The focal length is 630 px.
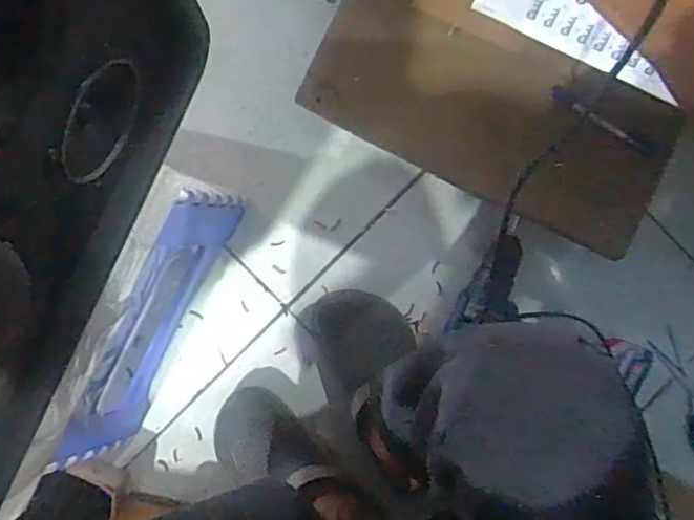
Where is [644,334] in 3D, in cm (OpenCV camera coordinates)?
(37.4, 9.4, 79.9)

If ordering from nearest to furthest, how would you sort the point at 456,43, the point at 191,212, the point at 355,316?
the point at 191,212 < the point at 456,43 < the point at 355,316

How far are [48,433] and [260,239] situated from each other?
36.5cm

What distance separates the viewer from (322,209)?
0.76 m

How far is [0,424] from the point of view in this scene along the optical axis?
39.2cm

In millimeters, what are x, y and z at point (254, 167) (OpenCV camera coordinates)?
(-110, -110, 743)

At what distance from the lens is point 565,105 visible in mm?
679

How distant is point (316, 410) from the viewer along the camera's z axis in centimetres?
76.2

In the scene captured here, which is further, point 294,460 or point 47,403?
point 294,460

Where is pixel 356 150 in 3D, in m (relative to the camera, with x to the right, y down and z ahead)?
(0.011, -0.130, 0.744)

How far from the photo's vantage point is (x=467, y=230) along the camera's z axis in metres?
0.76

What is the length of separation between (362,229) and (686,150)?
0.35 metres

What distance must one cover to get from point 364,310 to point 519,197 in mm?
228

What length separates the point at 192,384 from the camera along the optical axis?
74.9cm

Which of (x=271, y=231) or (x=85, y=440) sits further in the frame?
(x=271, y=231)

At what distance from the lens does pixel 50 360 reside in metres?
0.41

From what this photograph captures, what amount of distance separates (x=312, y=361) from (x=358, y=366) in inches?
2.23

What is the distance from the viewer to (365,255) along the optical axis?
0.77 meters

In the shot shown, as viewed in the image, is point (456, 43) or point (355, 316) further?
point (355, 316)

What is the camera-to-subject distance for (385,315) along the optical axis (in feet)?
2.42

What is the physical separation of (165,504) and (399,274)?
39.5 cm

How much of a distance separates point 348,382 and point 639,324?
37.2cm

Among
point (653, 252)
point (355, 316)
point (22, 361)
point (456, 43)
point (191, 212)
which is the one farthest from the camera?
point (653, 252)
